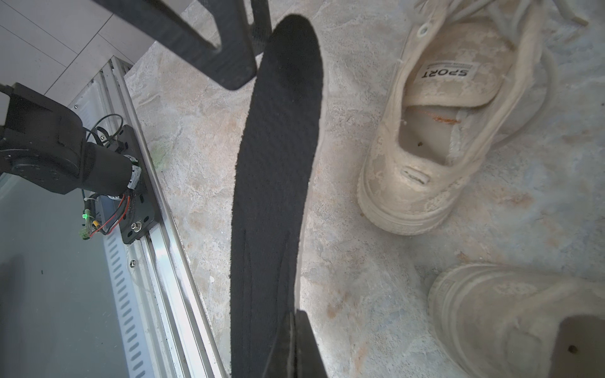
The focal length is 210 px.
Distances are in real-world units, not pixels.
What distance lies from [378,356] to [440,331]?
0.06 meters

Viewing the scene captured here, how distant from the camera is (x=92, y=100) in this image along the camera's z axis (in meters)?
0.48

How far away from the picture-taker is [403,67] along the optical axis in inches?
5.67

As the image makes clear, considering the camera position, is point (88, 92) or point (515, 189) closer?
point (515, 189)

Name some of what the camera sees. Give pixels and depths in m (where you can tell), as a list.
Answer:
- counter (360, 262): 0.208 m
- insole (279, 147)

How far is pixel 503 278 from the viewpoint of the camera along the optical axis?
13.4 cm

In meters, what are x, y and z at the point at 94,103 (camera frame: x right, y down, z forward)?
(-0.441, -0.202, 0.470)

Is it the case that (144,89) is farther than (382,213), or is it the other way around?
(144,89)

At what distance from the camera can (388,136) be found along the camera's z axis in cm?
14.4

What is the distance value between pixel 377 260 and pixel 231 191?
192 millimetres

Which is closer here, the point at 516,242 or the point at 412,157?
the point at 412,157

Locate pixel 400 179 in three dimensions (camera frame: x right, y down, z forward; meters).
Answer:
(0.068, -0.012, 0.134)

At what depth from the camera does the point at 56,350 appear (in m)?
0.32

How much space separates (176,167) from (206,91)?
126mm

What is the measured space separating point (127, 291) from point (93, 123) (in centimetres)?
36.0

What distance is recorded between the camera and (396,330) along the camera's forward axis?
0.608 feet

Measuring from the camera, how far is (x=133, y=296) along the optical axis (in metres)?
0.29

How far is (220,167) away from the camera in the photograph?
0.985 ft
